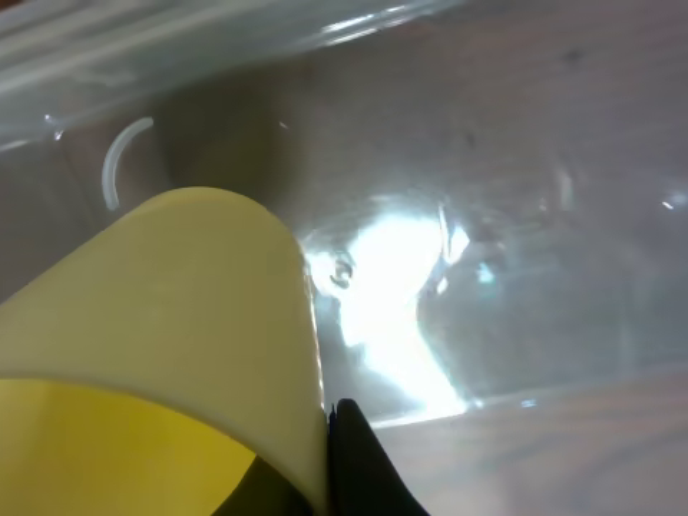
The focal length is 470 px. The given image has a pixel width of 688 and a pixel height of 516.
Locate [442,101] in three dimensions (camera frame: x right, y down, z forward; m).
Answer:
(0.031, -0.051, 0.152)

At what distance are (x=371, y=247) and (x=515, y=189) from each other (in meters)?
0.054

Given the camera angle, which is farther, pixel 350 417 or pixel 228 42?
pixel 228 42

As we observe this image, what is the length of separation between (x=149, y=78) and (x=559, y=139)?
137mm

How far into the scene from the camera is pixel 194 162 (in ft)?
0.527

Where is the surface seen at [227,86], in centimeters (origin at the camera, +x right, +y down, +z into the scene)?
(-3.8, -5.6, 15.0)

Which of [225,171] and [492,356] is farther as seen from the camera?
[492,356]

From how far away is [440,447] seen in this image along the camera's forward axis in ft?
0.723

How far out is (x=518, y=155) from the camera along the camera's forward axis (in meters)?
0.160

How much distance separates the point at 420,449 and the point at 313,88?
16.8cm

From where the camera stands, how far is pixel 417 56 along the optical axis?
14.6cm

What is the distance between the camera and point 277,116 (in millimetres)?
154

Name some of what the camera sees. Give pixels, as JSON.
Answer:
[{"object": "yellow cup", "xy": [142, 344]}]

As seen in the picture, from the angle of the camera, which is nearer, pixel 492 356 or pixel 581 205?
pixel 581 205

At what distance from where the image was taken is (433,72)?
5.84 inches

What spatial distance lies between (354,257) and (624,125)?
0.326 ft

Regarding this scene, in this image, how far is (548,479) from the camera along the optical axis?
230 millimetres

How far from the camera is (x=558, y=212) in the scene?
0.169 metres
